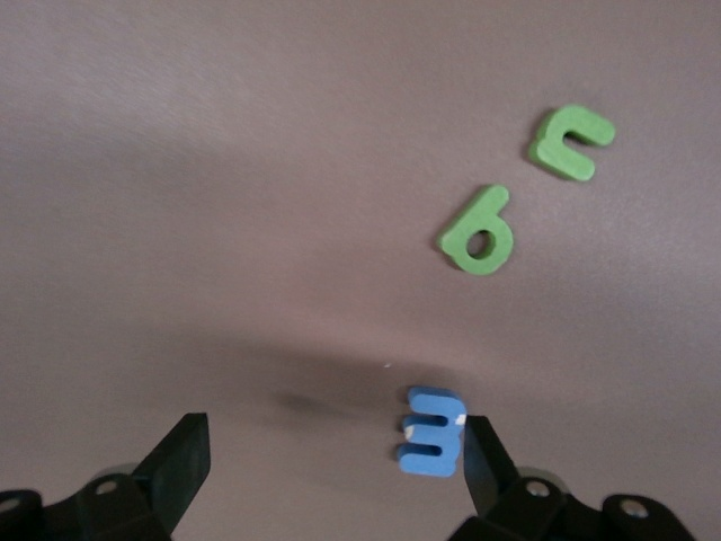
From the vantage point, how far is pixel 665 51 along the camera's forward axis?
16.0cm

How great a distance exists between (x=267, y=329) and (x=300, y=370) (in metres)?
0.022

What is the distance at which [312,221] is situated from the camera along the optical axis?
17.0cm

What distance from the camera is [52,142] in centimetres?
16.3

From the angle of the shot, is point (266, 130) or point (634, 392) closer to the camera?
point (266, 130)

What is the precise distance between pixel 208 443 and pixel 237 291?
0.057 m

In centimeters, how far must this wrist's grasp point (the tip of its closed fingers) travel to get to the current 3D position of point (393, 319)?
5.1

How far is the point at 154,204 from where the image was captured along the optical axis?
16.8 centimetres

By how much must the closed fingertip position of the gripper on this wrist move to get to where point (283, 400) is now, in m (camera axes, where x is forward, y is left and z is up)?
(0.020, 0.024, 0.009)

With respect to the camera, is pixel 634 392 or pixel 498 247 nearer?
pixel 498 247

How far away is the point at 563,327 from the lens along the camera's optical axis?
179 millimetres

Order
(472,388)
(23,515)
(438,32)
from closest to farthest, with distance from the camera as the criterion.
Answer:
1. (23,515)
2. (438,32)
3. (472,388)

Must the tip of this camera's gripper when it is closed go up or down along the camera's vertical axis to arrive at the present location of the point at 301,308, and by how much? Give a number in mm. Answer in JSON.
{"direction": "up", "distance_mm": 49}

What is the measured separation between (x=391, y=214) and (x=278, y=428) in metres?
0.102

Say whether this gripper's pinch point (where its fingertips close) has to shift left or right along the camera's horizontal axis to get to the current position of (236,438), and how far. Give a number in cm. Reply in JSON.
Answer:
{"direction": "left", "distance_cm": 4.5}

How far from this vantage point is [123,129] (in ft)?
0.533

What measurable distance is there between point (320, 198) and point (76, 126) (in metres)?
0.095

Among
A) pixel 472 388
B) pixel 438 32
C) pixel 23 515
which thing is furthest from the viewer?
pixel 472 388

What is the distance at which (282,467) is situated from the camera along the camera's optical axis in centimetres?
19.1

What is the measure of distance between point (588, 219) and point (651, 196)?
0.026 meters

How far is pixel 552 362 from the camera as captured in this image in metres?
0.182

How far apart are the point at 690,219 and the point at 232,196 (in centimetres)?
18.0

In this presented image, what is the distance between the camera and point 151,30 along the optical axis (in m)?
0.156

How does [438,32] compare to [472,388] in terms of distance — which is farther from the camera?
[472,388]

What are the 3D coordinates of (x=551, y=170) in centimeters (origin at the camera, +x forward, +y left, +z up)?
(16.7, -7.2, 4.0)

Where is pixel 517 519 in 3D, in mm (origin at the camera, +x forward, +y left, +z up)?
(93, -33, -52)

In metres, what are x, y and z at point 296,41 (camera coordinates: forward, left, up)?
(0.158, 0.024, 0.085)
